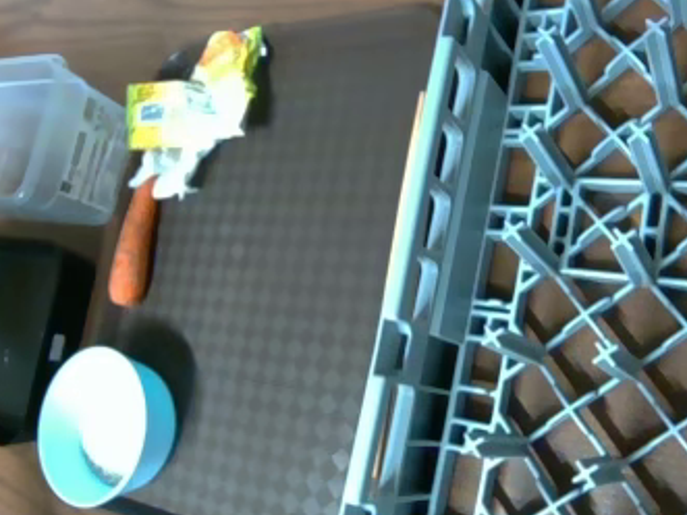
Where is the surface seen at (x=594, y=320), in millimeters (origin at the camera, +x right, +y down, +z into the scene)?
(139, 35, 370)

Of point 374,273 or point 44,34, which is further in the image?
point 44,34

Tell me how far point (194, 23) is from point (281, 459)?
414 millimetres

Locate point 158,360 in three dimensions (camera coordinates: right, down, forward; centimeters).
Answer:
(-15.3, 8.5, 55.7)

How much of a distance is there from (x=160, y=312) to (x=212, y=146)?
148 millimetres

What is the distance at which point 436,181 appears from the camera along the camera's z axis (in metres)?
0.373

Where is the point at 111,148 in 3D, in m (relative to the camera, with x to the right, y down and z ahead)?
(-0.211, -0.098, 0.619)

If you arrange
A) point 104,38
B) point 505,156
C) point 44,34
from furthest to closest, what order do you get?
point 44,34
point 104,38
point 505,156

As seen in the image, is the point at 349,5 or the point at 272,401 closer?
the point at 272,401

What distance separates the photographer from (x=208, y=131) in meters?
0.558

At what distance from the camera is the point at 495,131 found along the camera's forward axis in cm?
42.6

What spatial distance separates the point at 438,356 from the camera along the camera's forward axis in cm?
39.4

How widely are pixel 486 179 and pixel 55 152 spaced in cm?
36.5

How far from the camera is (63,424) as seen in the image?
551 millimetres

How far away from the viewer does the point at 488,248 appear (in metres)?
0.423

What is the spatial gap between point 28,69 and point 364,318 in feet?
1.301

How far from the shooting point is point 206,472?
50.3cm

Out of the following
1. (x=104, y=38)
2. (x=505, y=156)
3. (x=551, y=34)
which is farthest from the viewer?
(x=104, y=38)

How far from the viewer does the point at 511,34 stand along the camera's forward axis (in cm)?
44.2

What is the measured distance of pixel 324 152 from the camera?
0.521m

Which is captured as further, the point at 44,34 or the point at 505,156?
the point at 44,34

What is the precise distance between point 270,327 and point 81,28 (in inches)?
17.53

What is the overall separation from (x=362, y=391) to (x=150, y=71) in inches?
15.53
